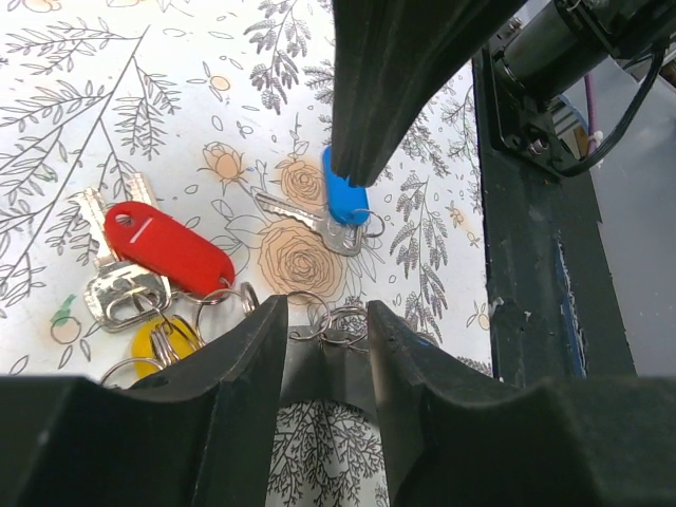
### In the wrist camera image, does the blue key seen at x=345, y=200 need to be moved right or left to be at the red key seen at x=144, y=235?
left

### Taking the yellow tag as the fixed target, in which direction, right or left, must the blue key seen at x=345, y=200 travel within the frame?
left

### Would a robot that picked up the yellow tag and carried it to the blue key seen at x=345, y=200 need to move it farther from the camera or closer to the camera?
farther

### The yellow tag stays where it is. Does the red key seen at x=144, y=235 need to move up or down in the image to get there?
down

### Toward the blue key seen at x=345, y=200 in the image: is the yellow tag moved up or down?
up

